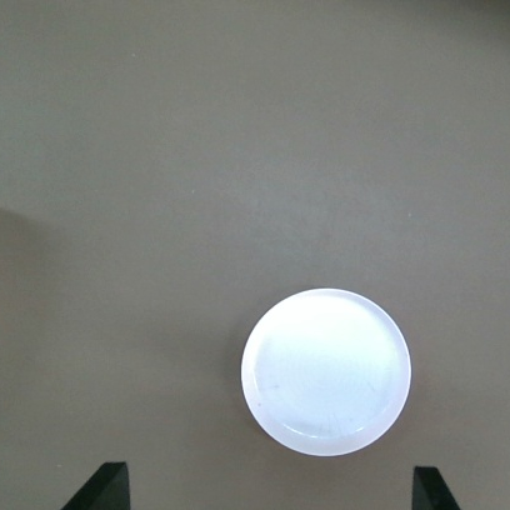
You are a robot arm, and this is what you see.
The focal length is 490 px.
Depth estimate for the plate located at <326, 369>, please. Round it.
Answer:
~54 centimetres
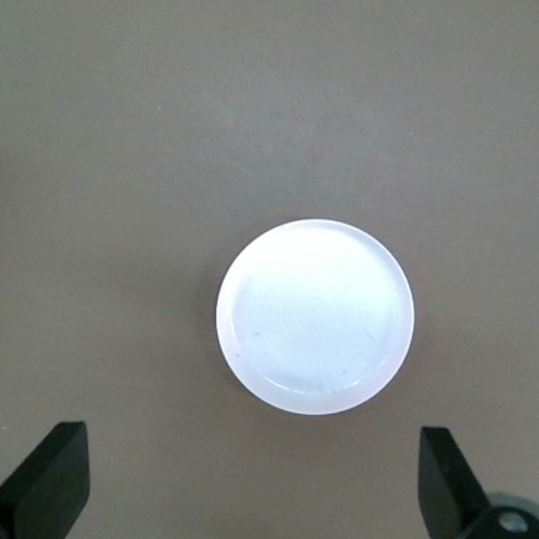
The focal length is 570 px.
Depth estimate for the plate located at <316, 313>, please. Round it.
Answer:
~54 centimetres
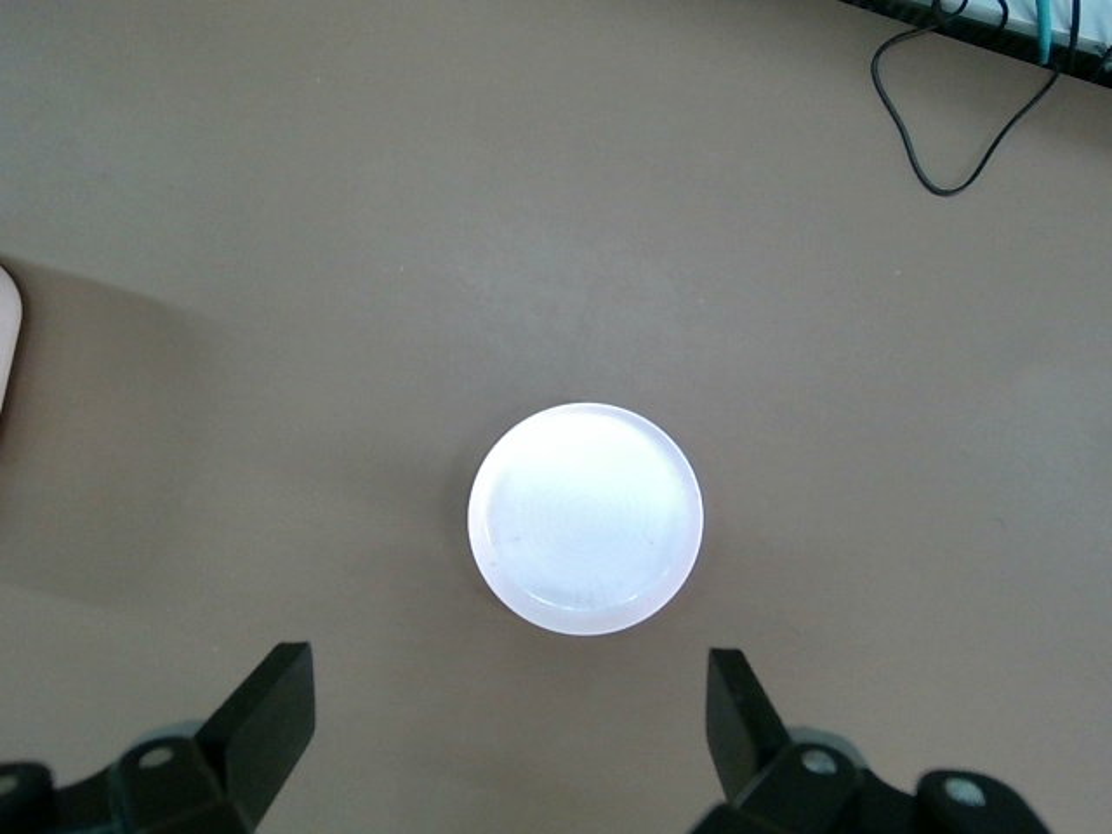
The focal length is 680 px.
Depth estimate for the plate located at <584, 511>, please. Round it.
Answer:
~54 centimetres
